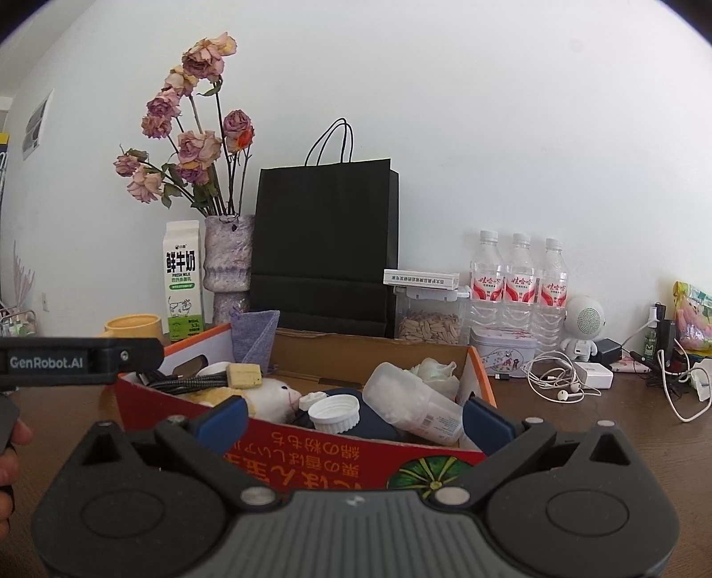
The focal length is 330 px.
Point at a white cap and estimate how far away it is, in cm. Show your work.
Location: (335, 414)
Edge pixels: (310, 419), (359, 410)
Span in pixels = √((359 - 310)² + (419 - 410)²) = 50 px
True span ≈ 3.9 cm
Depth = focal length · true span / span in pixels = 330 · 3.9 / 50 = 25.7 cm
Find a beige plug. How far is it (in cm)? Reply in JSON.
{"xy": [244, 375], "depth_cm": 28.6}
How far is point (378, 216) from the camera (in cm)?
49.9
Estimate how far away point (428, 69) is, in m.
0.521
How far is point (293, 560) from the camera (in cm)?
3.9
